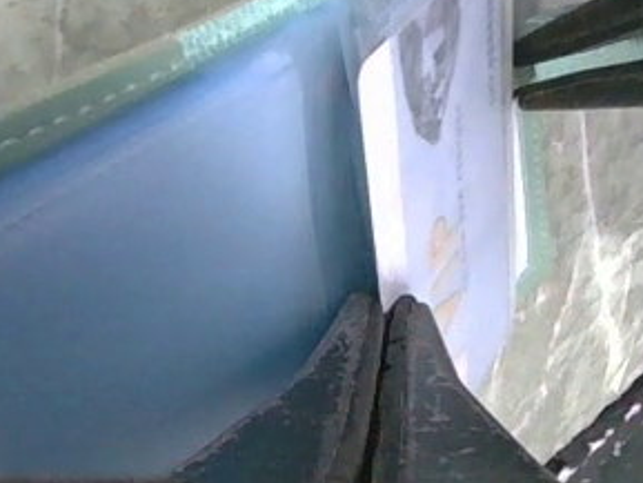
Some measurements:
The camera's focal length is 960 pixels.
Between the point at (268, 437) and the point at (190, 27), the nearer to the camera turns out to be the point at (268, 437).
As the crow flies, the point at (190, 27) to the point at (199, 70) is 6 mm.
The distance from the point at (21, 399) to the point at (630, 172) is 177 mm.
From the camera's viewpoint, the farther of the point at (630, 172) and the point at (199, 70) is the point at (630, 172).
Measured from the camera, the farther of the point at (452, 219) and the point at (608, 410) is the point at (608, 410).
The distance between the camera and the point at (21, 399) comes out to 134 mm.
